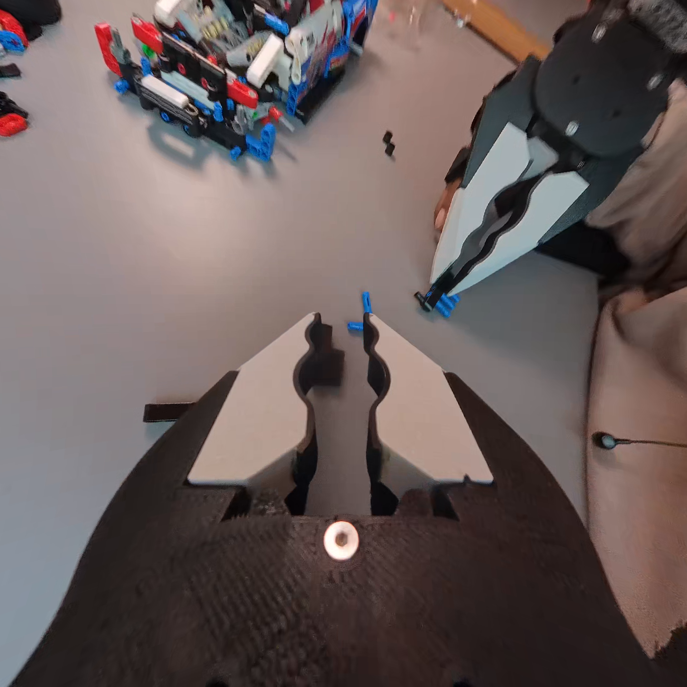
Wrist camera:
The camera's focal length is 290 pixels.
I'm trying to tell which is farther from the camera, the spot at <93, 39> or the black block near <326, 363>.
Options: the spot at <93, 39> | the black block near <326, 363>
the spot at <93, 39>
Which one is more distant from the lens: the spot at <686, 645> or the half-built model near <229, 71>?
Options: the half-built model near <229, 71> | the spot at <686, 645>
the half-built model near <229, 71>
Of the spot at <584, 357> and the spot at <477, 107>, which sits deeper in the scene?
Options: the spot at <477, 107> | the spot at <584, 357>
the spot at <477, 107>
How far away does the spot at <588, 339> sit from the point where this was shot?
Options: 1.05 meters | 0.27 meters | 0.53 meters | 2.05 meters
0.27 meters
